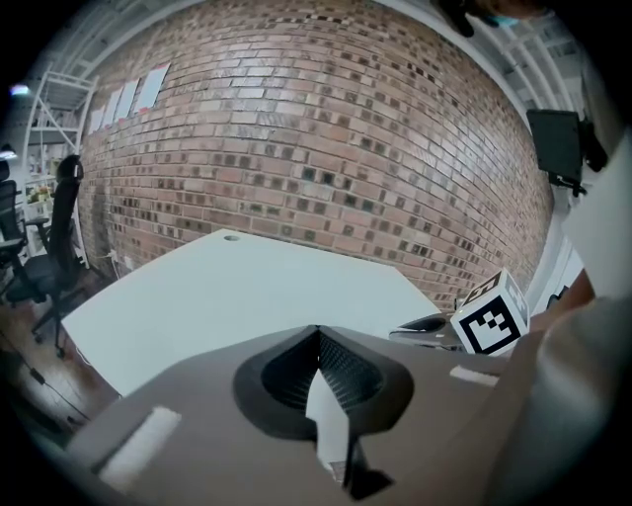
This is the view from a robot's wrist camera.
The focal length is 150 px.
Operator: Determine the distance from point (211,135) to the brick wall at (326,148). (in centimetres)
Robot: Approximately 48.1 centimetres
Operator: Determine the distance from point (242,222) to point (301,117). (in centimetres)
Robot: Approximately 48.5 centimetres
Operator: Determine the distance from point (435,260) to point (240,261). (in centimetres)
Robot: Approximately 90.9 centimetres
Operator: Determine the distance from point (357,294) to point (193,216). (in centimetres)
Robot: Approximately 74.4 centimetres
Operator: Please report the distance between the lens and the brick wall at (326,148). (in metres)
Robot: Approximately 0.497 metres
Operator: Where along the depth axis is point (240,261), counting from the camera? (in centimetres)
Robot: Approximately 37.3 centimetres
